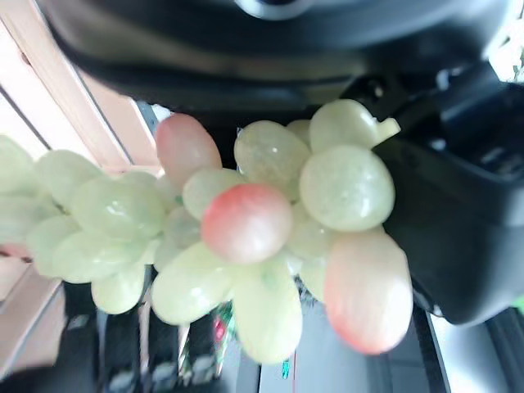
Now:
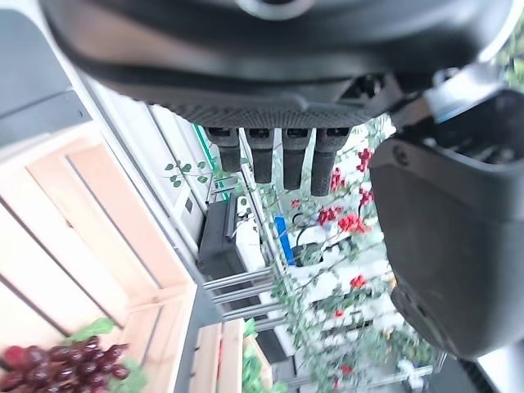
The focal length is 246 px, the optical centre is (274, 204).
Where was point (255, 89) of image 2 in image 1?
on the gripper
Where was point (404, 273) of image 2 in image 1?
on the gripper
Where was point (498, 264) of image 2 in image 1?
on the gripper
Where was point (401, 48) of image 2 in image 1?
on the gripper
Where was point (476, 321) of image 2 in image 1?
on the gripper
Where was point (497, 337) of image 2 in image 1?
on the gripper
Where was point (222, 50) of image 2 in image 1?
on the gripper
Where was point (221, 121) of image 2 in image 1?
on the gripper
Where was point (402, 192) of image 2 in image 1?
on the gripper
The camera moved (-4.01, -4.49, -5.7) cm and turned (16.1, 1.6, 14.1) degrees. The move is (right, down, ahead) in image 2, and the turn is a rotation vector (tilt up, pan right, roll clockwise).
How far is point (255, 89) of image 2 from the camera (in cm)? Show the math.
Same point in image 1: it moves with the camera, so can't triangulate
Estimated depth ~ 5.6 cm
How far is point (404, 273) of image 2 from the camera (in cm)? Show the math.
Same point in image 1: it moves with the camera, so can't triangulate
Estimated depth ~ 9.3 cm
